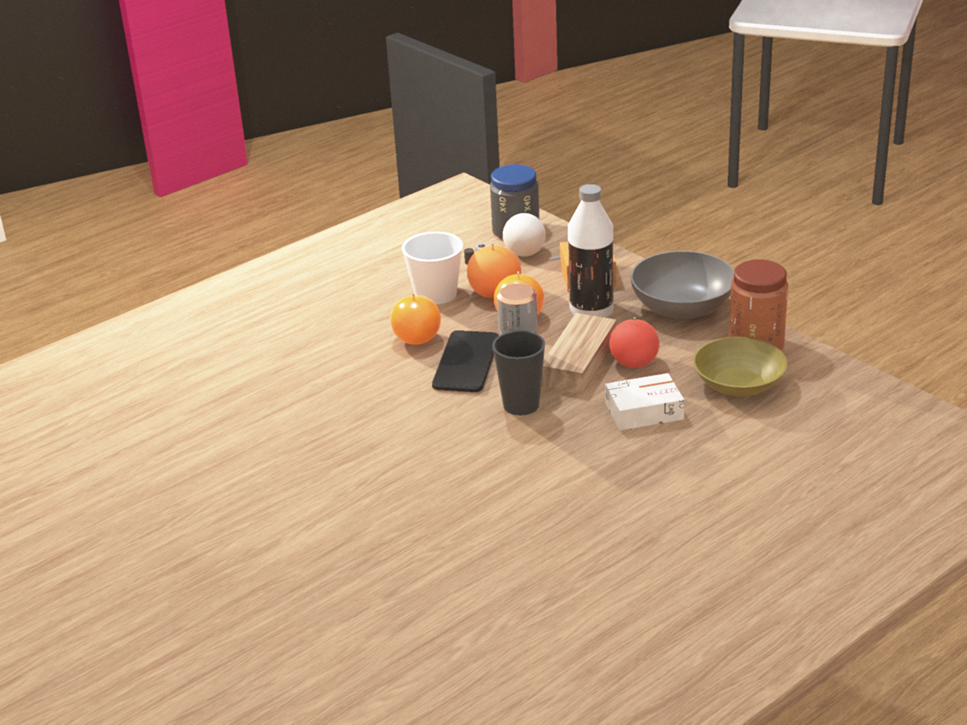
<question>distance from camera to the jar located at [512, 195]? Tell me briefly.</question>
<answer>Approximately 242 centimetres.</answer>
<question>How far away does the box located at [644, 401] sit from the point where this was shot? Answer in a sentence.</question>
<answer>The camera is 202 centimetres from the box located at [644, 401].</answer>
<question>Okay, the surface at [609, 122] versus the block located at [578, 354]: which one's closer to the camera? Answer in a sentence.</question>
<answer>The block located at [578, 354] is nearer the lens.</answer>
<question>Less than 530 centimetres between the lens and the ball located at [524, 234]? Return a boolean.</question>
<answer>True</answer>
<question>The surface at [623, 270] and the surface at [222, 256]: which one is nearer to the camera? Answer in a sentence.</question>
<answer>The surface at [623, 270] is nearer.</answer>
